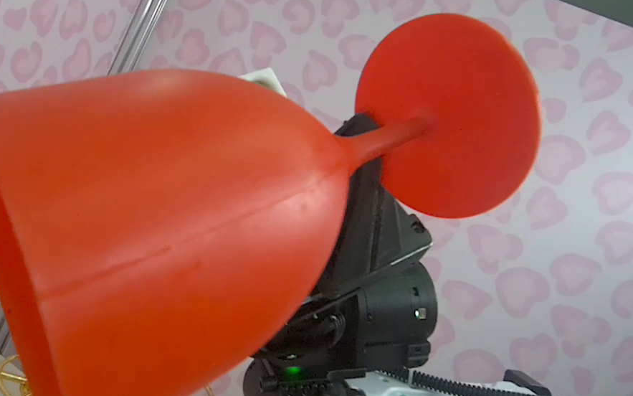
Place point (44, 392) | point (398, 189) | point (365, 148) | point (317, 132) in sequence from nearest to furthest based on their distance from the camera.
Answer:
1. point (44, 392)
2. point (317, 132)
3. point (365, 148)
4. point (398, 189)

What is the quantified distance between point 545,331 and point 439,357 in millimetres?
155

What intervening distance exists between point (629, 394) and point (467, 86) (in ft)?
2.617

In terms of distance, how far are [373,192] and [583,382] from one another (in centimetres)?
73.6

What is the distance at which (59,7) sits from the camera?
0.624 m

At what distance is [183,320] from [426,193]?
0.139m

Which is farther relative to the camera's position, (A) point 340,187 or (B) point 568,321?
(B) point 568,321

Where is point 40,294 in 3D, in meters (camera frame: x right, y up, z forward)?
(-0.044, -0.015, 0.069)

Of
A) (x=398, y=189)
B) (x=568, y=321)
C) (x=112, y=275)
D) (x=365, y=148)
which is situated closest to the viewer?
(x=112, y=275)

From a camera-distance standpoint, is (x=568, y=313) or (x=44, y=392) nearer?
(x=44, y=392)

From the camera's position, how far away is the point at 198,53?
845 millimetres

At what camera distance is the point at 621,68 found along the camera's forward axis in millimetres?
857

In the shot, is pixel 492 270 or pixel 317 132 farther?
pixel 492 270

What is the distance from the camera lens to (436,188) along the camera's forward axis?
0.687ft

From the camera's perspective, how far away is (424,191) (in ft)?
0.699

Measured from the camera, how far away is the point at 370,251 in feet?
0.831

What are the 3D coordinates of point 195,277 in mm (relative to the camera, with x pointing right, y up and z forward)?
(-25, -15, 94)

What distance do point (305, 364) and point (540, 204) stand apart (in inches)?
23.99

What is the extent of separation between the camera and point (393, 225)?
260mm

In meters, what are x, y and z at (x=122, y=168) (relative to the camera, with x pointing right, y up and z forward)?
(-0.037, 0.005, 0.086)

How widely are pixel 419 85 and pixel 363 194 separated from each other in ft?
0.176

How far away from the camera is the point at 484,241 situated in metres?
0.846

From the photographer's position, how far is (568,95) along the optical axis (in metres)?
0.855
